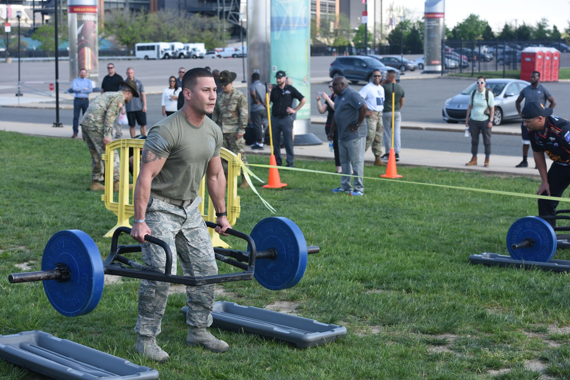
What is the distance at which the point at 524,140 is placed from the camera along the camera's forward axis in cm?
1379

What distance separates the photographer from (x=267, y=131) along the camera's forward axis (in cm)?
1739

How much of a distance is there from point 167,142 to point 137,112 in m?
13.2

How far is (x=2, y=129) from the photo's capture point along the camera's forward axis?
21.6 m

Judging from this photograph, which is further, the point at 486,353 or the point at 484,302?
the point at 484,302

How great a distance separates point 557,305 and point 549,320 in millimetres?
400

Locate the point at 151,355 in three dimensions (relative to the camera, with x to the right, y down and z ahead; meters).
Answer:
(-0.92, 1.14, 4.57)

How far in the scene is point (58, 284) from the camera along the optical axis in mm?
4500

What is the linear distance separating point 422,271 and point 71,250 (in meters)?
3.71

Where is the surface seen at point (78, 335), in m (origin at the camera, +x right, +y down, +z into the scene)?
(-1.59, 1.13, 5.13)

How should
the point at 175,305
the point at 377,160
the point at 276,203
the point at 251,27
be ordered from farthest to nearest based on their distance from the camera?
the point at 251,27 > the point at 377,160 > the point at 276,203 > the point at 175,305

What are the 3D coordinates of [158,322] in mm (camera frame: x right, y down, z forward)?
(-894, 944, 4715)

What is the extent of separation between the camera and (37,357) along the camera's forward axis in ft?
14.2

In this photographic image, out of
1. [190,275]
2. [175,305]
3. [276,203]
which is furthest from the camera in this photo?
[276,203]

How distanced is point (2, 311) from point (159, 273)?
190cm

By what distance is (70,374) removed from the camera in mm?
4070

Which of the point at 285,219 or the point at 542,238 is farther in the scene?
the point at 542,238

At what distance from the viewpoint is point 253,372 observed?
442cm

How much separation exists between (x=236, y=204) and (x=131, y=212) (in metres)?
1.37

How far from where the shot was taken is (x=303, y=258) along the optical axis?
4.93m

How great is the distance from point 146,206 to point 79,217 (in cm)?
529

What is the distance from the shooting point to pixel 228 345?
489cm

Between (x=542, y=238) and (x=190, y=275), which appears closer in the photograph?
(x=190, y=275)
